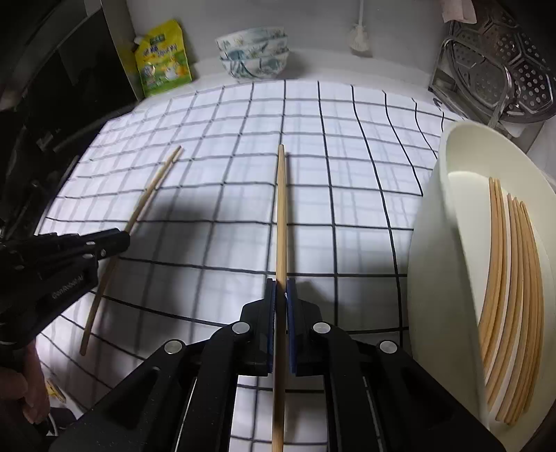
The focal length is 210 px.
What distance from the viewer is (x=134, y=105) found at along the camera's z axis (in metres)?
0.329

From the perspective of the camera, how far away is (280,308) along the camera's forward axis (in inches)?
4.55

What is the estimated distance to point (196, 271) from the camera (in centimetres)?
14.7

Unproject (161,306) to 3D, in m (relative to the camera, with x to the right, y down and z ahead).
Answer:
(-0.087, 0.051, 0.134)

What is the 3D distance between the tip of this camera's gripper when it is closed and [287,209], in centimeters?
7.0

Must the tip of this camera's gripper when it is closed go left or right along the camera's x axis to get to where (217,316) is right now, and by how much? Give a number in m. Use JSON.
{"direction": "left", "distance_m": 0.042}

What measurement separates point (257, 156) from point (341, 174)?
82 millimetres

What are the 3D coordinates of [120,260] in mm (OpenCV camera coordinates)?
(-144, 21, 154)

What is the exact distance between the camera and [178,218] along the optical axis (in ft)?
0.557

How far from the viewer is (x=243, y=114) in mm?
239

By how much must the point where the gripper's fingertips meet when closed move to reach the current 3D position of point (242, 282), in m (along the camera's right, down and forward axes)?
(-0.026, -0.006, 0.012)

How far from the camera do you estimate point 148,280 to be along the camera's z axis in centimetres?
14.4

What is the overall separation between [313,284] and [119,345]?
6.33 inches

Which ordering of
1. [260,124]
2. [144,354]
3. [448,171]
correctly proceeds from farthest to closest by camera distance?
[260,124] → [448,171] → [144,354]

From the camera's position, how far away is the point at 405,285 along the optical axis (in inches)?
5.19

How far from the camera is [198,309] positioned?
0.436 feet

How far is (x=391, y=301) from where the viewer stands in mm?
128

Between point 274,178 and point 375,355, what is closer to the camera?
point 375,355

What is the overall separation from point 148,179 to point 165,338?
0.550 feet

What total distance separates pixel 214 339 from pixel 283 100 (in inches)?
11.21

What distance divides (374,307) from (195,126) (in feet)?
0.924

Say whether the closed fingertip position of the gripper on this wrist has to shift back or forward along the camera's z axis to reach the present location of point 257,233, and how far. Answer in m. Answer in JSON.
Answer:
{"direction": "forward", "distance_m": 0.030}

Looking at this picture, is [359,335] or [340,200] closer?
[359,335]

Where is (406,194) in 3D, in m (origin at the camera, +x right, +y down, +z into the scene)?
(0.117, -0.039, 0.169)

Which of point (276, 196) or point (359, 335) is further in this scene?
point (276, 196)

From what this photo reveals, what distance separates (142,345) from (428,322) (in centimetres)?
18.2

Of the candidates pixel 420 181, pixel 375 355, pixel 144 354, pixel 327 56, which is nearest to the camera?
pixel 375 355
